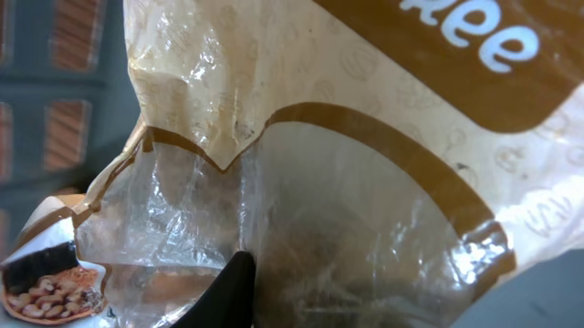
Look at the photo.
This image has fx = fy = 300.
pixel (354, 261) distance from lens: 76 mm
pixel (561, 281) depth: 96 mm
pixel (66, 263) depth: 112 mm
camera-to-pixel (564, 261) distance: 94 mm
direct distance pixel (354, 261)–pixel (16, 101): 104 mm
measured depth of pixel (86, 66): 96 mm
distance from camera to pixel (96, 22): 93 mm
